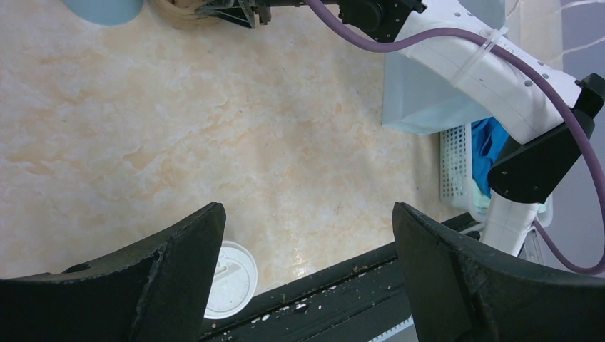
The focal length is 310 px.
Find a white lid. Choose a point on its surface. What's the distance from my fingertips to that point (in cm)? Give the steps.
Where the fingertips would meet: at (307, 211), depth ≈ 14.9 cm
White lid: at (236, 273), depth ≈ 36.0 cm
Forward = object depth − fingertip depth = 36.0 − 14.9 = 21.1 cm
Right of the fingertips ≈ -8.3 cm
Down from the fingertips ≈ 10.1 cm
Total distance = √(forward² + right² + down²) = √(21.1² + (-8.3)² + 10.1²) = 24.8 cm
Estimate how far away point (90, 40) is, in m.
0.428
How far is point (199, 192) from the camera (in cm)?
46.5
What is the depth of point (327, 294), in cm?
53.0
